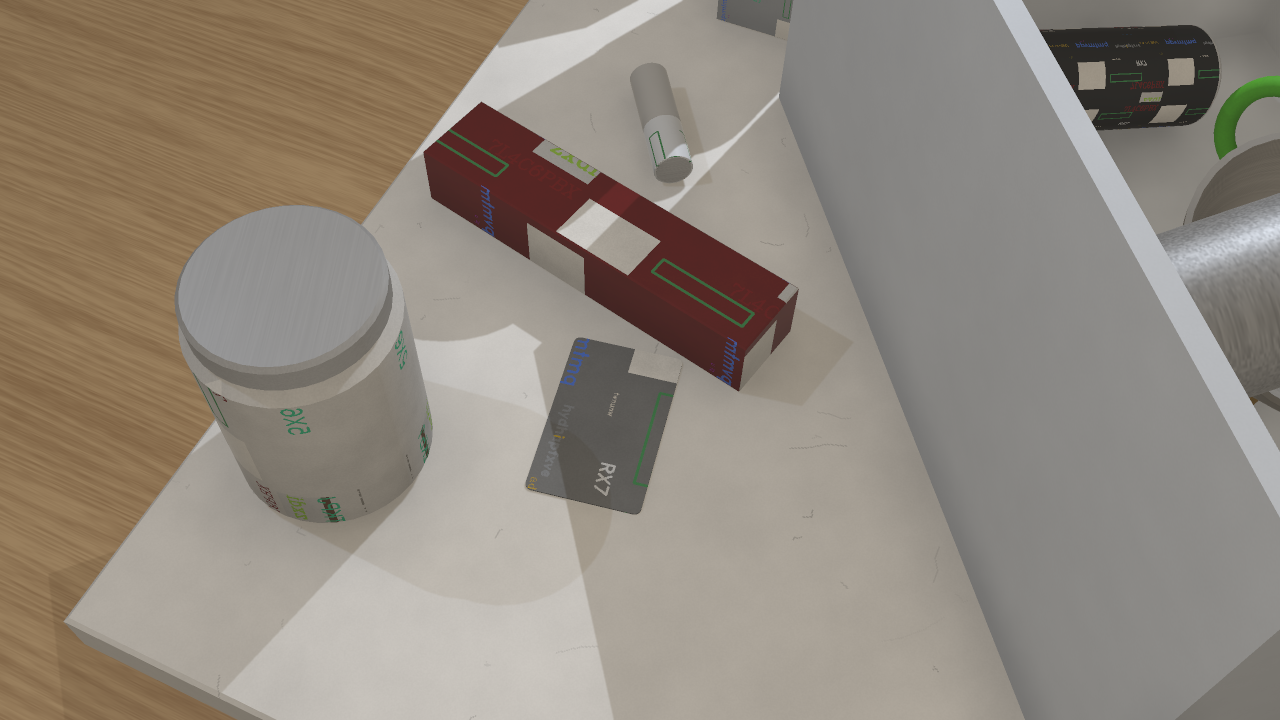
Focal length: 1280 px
**Question:** Along the viewing direction, how far away is the jar at pixel (306,361)? (in inches) Leave out the unit.
**Answer:** 18.5

**Question:** Tell me the distance from the camera to the card at pixel (605,426). (in inches) Leave out the unit.
**Answer:** 23.5

**Question:** Depth reading at the surface at (512,135)? (in inches) Leave out the unit.
**Answer:** 25.5

**Question:** Would the surface at (325,414) be farther from the viewpoint than the box at pixel (612,244)? Reply YES or NO.
**Answer:** NO

**Question:** Can you tell how far the battery at pixel (661,123) is from the camera? (in inches) Leave out the unit.
**Answer:** 26.6

**Question:** What distance separates the surface at (254,471) from the camera? (in inches) Leave out the unit.
**Answer:** 21.1

**Question:** Which is nearest the camera out of the surface at (565,415) and the surface at (280,295)?
**Answer:** surface at (280,295)

